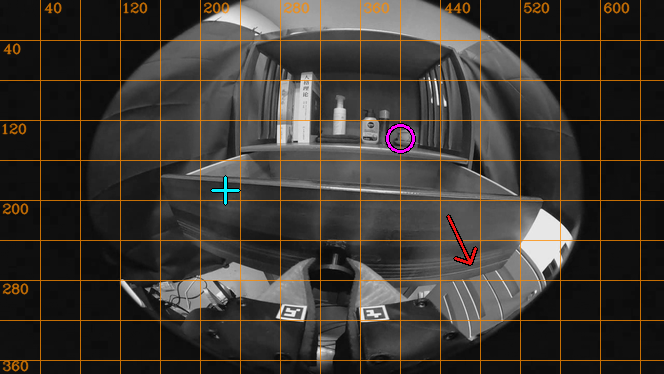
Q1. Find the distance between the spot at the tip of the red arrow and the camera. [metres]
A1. 0.149 m

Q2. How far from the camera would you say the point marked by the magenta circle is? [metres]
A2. 0.540 m

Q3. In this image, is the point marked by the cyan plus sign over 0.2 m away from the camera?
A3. no

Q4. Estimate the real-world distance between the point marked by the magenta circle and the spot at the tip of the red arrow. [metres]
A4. 0.514 m

